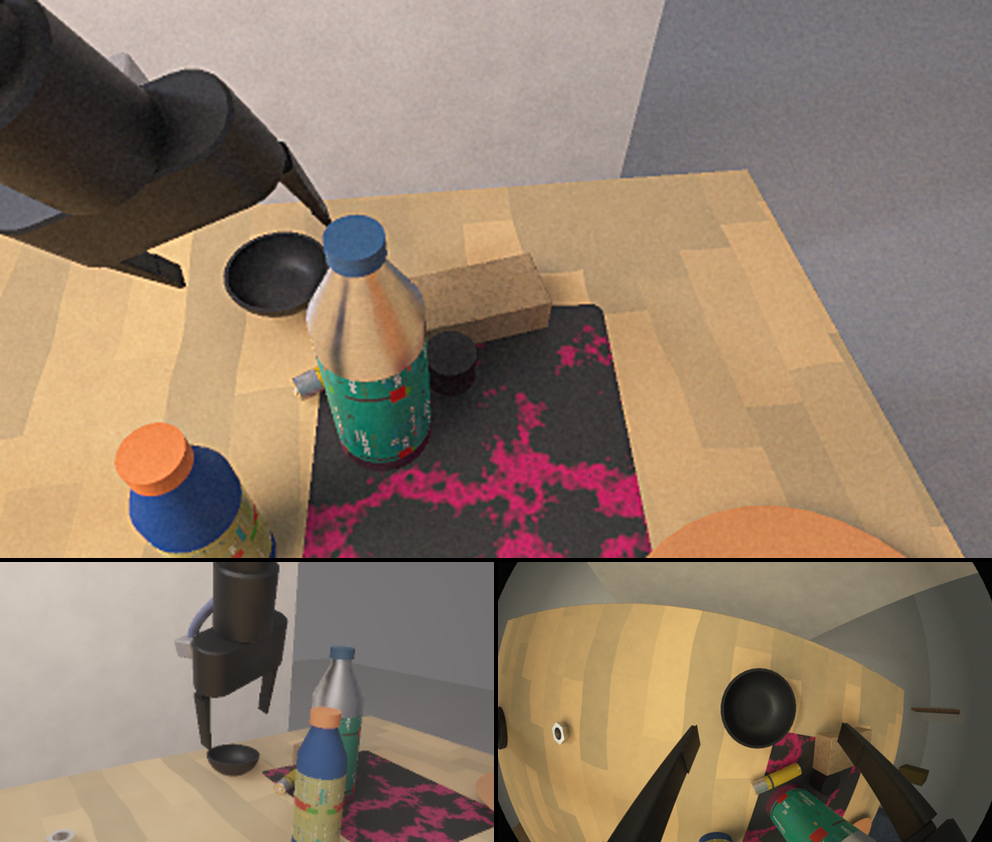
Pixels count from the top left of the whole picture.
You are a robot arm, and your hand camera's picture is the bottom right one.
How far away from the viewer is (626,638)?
150 mm

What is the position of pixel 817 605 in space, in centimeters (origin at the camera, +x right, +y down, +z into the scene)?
(27.6, -36.8, 51.5)

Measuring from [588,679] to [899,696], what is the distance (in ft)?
2.033

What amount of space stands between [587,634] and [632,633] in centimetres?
7.3

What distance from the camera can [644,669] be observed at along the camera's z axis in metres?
0.158

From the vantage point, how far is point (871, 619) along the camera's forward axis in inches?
49.85

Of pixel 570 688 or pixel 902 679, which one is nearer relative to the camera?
pixel 570 688

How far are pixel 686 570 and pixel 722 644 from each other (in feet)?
1.546

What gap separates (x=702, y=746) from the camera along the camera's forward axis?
0.583 feet

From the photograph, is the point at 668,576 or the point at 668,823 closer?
the point at 668,823

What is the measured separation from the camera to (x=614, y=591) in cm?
45.9

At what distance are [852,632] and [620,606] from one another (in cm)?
157.8

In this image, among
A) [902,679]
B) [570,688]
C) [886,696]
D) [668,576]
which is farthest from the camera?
[902,679]

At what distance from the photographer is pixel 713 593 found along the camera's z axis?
55.2 cm

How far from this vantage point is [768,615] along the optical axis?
26.48 inches

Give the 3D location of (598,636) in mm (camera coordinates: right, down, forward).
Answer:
(-182, -81, 138)

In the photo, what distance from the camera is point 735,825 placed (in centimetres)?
19.0
